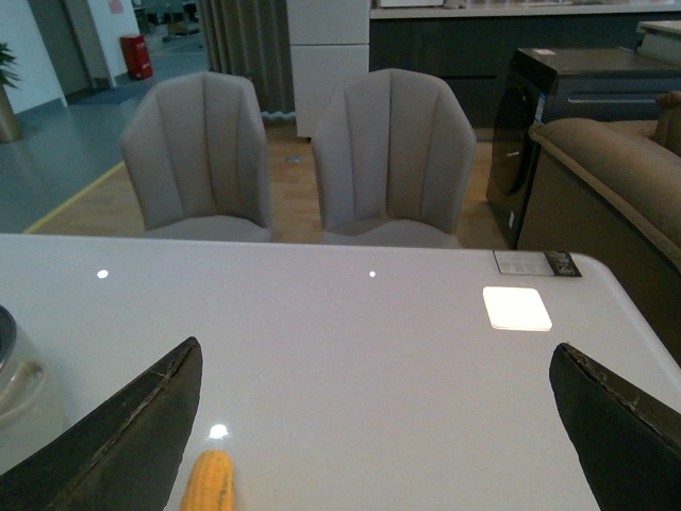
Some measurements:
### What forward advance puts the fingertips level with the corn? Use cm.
14 centimeters

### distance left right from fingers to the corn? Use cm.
left 12 centimeters

